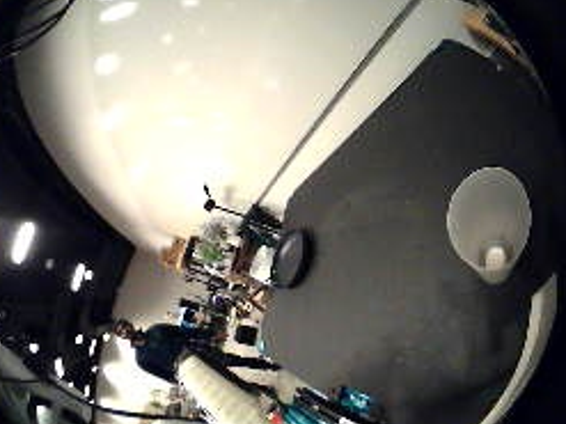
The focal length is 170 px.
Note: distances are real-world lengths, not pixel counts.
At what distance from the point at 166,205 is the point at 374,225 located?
1.887m

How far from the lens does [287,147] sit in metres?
0.865

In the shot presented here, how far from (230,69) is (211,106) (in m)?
0.208

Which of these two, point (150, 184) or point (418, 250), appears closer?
point (418, 250)

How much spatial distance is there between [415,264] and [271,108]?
73.8cm

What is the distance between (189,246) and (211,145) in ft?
6.518

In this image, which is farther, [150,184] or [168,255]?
[168,255]

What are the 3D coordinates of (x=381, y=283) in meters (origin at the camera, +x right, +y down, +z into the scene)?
(0.224, 0.155, 0.353)

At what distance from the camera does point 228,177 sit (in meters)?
1.132

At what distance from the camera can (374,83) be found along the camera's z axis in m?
0.518

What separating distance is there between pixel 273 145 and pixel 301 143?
0.138 meters

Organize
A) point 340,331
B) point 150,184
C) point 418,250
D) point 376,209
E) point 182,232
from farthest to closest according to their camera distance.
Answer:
point 182,232 > point 150,184 > point 376,209 > point 340,331 > point 418,250

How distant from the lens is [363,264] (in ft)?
1.401

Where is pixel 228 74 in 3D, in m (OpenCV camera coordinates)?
(-0.199, -0.553, 0.568)

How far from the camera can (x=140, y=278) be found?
497.5cm

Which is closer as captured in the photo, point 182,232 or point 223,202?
point 223,202

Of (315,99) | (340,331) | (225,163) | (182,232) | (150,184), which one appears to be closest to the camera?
(340,331)

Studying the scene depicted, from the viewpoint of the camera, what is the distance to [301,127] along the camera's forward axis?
2.470ft

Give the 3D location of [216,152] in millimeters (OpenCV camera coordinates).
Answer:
(-378, -351, 947)

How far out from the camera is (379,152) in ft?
1.689

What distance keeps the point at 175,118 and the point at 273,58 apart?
0.594 m

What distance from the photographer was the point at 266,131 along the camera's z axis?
2.617ft

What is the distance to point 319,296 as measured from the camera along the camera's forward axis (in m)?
0.519
